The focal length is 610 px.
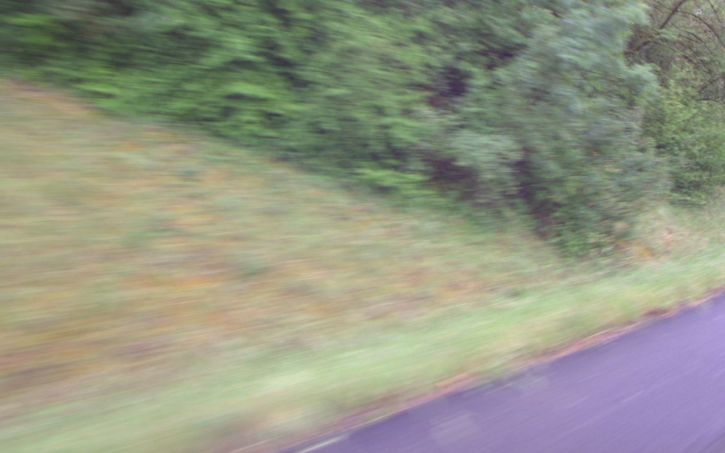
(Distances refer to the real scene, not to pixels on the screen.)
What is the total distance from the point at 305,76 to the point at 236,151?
4.22 ft

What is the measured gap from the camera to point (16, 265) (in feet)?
15.5

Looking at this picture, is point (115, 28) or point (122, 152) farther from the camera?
point (115, 28)

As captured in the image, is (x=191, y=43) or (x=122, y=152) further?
(x=191, y=43)

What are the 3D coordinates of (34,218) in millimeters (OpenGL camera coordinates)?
(-2830, 70, -5282)

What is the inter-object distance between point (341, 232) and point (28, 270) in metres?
3.18

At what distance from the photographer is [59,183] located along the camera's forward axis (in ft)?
19.1

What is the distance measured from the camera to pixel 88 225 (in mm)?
5369

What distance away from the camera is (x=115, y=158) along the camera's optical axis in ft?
21.6

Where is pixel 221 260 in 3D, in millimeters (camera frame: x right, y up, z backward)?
(-1325, -305, -5786)

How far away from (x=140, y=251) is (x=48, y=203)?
0.95 meters

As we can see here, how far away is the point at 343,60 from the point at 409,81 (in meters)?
1.80

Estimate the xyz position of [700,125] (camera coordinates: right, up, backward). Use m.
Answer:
(9.54, 2.75, -16.93)

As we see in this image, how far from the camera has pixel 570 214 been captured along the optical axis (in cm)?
926

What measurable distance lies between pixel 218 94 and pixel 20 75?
2417 millimetres

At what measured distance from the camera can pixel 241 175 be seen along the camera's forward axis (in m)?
7.28

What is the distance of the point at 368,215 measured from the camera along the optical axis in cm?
755

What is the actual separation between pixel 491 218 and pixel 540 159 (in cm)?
220

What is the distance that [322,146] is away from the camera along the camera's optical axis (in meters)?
8.34

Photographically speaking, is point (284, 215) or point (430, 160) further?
point (430, 160)

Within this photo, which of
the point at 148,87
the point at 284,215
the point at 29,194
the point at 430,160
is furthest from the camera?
the point at 430,160

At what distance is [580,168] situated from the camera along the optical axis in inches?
375

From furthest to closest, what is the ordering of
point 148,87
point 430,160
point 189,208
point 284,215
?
point 430,160 → point 148,87 → point 284,215 → point 189,208
